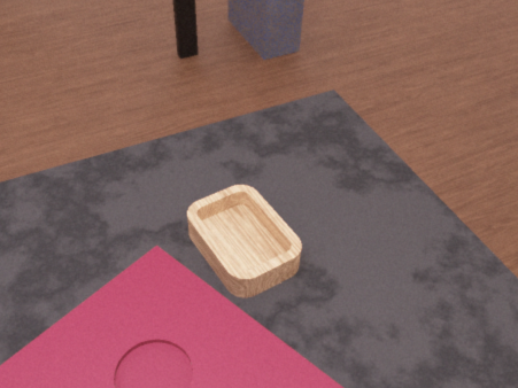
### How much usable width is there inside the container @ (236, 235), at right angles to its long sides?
5.2 cm.

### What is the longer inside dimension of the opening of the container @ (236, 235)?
8.1 cm.

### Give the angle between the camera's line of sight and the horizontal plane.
45°.

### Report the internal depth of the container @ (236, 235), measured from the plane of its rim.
1.8 cm.

